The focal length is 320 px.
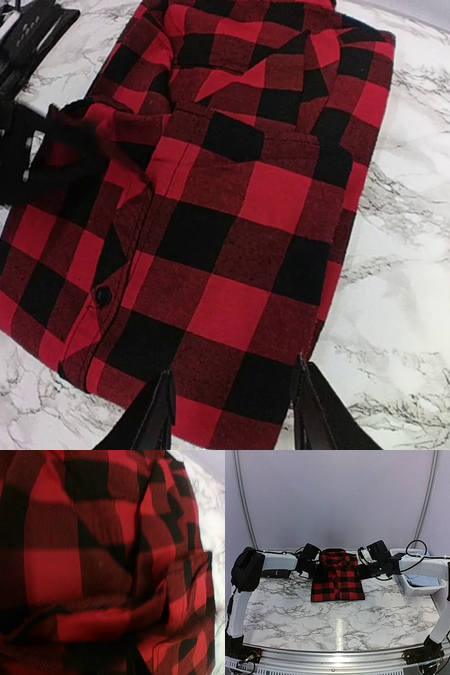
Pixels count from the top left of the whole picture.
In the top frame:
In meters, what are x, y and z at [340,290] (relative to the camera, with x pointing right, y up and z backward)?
(0.078, -0.045, -0.207)

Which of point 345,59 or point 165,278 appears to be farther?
point 345,59

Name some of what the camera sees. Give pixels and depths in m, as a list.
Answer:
- cloth (239, 206): 0.211 m

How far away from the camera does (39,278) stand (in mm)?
217

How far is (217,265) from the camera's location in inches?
7.97

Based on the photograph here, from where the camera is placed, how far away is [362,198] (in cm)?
22.2

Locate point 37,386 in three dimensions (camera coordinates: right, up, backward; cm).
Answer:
(-15.9, -13.8, -22.0)

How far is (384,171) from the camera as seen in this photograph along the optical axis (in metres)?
0.225

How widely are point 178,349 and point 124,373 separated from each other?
0.131 ft

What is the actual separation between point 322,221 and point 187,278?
93 millimetres

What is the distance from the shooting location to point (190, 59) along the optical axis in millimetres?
275

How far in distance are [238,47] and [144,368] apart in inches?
10.58

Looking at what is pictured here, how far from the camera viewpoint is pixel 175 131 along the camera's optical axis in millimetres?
213

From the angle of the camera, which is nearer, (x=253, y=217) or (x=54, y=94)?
(x=253, y=217)

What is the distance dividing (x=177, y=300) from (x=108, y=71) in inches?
8.70

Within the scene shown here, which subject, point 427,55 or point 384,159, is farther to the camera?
point 427,55

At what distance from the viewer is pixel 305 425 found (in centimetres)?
7.8

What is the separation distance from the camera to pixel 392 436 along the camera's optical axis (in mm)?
169
